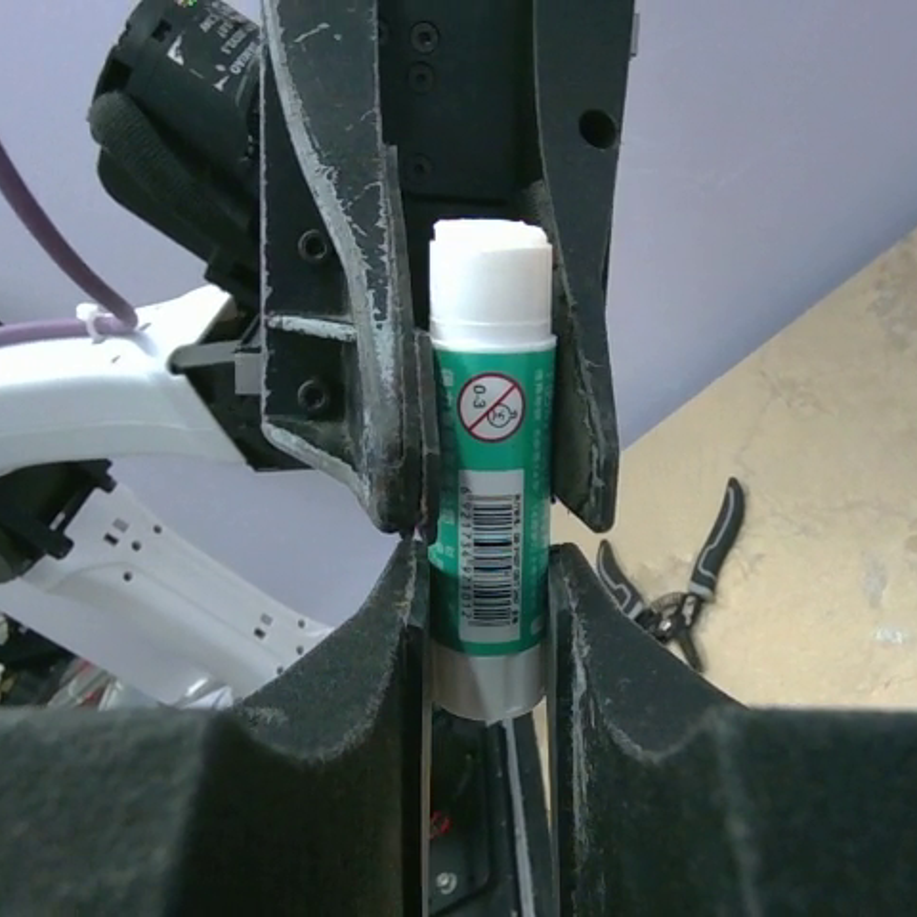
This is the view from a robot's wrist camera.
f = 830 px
**Question:** fingertips—the glue stick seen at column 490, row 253 distance?
**Answer:** about 6.6 cm

